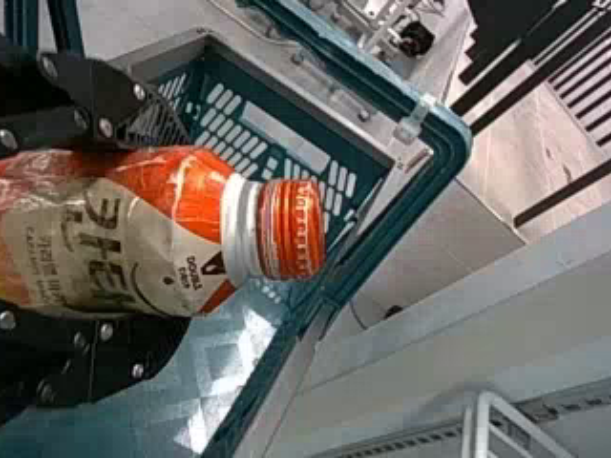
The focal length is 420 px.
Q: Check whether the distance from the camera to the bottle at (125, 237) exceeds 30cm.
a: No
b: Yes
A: a
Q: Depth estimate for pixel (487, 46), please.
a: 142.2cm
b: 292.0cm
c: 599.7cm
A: a
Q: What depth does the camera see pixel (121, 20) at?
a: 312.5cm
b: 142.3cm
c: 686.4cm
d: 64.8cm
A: b
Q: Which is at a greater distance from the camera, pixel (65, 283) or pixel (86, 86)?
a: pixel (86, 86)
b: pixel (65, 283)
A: b
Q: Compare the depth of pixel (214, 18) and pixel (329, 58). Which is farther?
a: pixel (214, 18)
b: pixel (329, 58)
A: a
